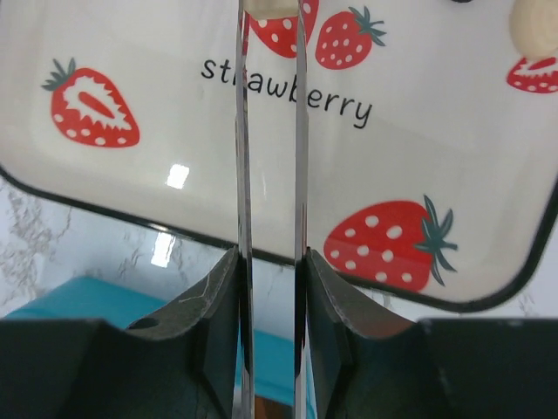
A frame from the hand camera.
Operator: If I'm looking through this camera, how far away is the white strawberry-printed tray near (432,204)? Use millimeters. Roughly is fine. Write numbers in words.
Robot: Two hundred eighteen millimetres
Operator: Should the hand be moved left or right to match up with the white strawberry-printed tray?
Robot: Right
